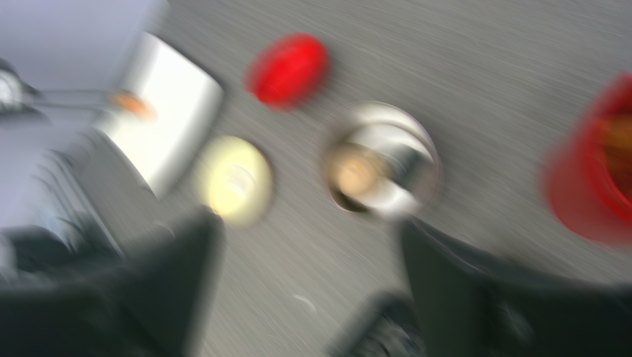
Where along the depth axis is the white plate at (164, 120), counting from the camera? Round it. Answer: 56cm
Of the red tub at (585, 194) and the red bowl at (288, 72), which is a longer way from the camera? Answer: The red bowl
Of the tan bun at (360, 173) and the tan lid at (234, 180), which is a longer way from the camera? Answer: The tan lid
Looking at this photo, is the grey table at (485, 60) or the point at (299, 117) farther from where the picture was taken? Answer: The point at (299, 117)
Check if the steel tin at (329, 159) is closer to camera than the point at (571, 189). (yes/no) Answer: No
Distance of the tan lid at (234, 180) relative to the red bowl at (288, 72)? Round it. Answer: 17cm
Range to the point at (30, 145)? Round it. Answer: 69cm
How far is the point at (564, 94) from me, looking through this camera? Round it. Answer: 31cm
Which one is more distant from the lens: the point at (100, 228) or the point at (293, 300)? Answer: The point at (100, 228)
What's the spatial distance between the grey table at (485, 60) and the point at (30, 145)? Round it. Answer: 87cm
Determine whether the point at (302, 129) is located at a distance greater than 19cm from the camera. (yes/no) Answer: Yes
